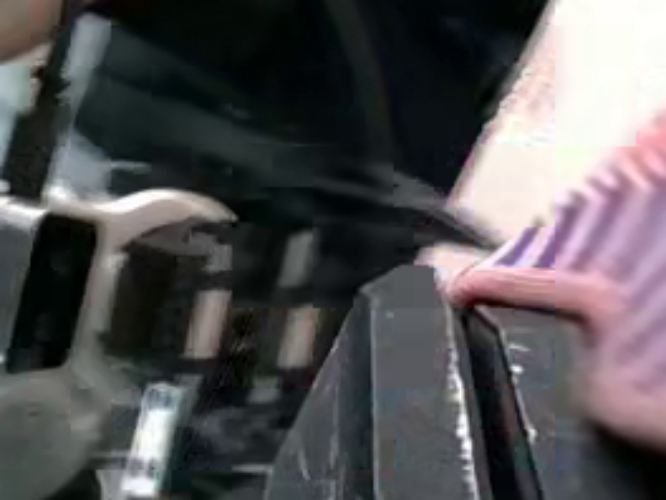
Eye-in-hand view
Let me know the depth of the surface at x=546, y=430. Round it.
7 cm, roughly.
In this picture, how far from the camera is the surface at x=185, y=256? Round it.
The camera is 26 cm from the surface at x=185, y=256.
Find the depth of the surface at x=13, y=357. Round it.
Its depth is about 23 cm.
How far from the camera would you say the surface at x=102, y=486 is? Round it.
Estimated at 37 cm.
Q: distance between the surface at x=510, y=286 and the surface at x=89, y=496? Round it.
Roughly 32 cm in a straight line.
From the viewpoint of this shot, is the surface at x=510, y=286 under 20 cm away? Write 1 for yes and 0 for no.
1
